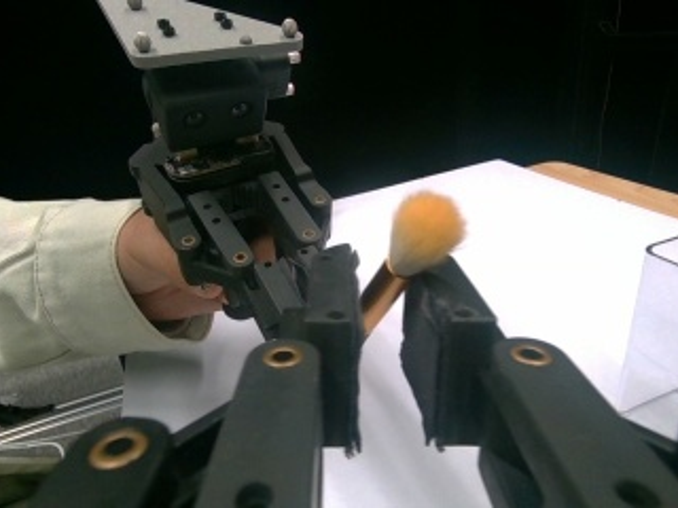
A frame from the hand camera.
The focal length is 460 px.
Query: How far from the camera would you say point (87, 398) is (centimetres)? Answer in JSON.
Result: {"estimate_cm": 134.1}
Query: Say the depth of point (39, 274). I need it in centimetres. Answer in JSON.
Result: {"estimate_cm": 25.8}
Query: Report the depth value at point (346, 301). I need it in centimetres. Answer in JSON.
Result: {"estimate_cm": 8.0}
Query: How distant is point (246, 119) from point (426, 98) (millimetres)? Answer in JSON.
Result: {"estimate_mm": 1176}
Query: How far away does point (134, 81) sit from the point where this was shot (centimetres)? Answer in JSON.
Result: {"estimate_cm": 96.2}
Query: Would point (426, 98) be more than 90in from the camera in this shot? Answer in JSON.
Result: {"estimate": false}
